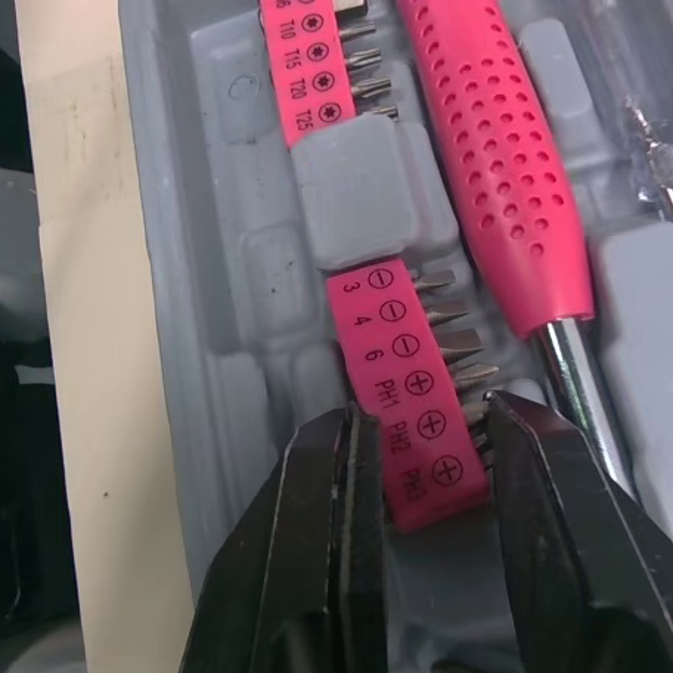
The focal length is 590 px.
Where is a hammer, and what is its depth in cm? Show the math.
Pixel: (498, 164)
Edge pixels: (473, 256), (582, 223)
Size in the image = √((582 - 473)² + (256 - 223)²) = 114 px
Actual size ≈ 2.1 cm
Distance = focal length · actual size / size in the image = 590 · 2.1 / 114 = 10.9 cm
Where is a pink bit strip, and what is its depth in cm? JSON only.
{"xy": [411, 354], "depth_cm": 10.6}
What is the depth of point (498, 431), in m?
0.09
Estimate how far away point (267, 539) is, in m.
0.06
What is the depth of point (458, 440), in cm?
10.1
